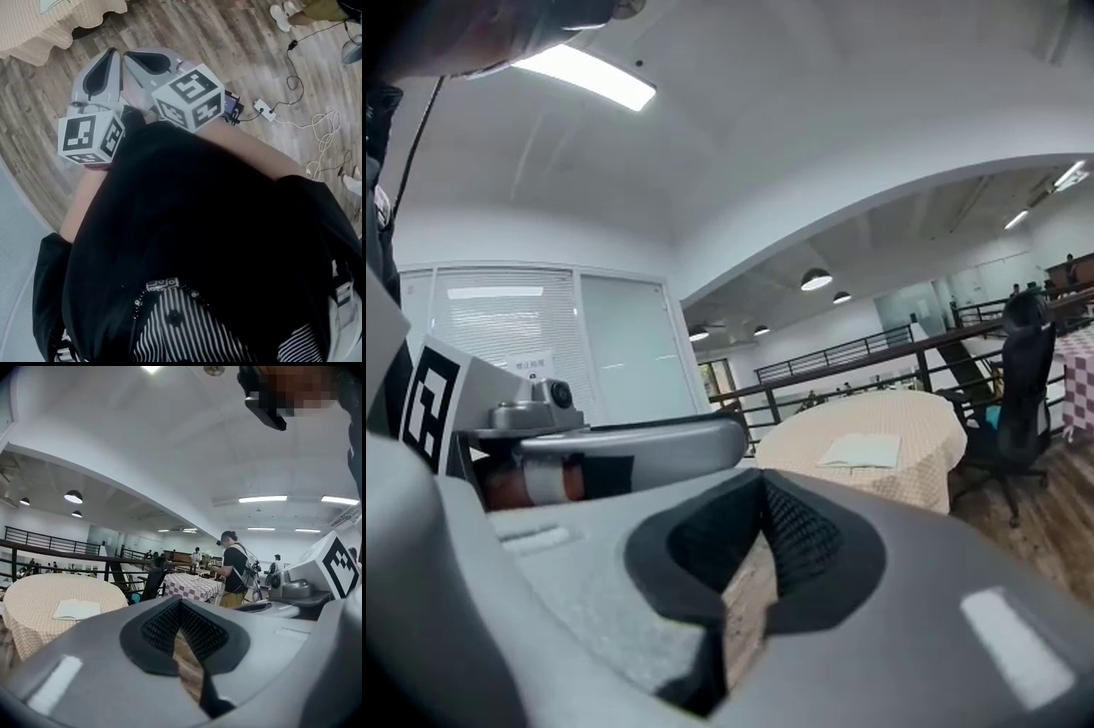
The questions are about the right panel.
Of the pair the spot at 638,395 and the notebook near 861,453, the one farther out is the spot at 638,395.
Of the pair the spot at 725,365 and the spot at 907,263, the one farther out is the spot at 725,365.
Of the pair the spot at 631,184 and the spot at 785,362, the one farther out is the spot at 785,362.
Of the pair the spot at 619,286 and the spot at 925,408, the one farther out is the spot at 619,286.
